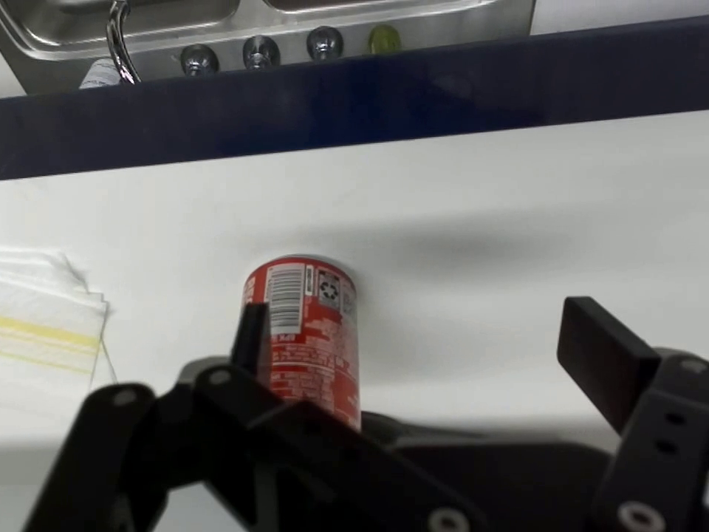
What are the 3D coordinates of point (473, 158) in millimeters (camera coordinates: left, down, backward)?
(-47, -43, -218)

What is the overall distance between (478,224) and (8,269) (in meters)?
0.228

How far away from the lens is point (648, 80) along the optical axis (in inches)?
8.84

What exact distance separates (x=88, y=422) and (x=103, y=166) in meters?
0.152

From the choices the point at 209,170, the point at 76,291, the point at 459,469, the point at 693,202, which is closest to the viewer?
the point at 459,469

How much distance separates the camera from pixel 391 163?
218mm

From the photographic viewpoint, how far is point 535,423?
0.374 m

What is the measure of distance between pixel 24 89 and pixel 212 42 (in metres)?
0.340

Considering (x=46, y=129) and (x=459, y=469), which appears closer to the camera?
(x=459, y=469)

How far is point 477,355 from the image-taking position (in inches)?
12.45

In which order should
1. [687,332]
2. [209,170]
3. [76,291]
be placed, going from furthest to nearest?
[687,332], [76,291], [209,170]

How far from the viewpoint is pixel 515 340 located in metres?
0.306

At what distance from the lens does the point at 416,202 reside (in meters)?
0.233

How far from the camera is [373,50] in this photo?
32.80 inches

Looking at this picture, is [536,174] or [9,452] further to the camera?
[9,452]

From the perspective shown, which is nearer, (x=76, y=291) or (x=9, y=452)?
(x=76, y=291)

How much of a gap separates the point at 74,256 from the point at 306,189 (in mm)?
121

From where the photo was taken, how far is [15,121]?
0.825 ft

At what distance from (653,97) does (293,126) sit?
5.53 inches

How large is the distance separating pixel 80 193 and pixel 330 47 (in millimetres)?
684

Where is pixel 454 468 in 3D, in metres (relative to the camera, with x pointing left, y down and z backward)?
(-0.016, 0.033, -0.091)

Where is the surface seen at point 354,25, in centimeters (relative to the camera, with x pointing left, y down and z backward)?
(0.0, -36.8, -82.2)

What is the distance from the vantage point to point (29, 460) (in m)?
0.423
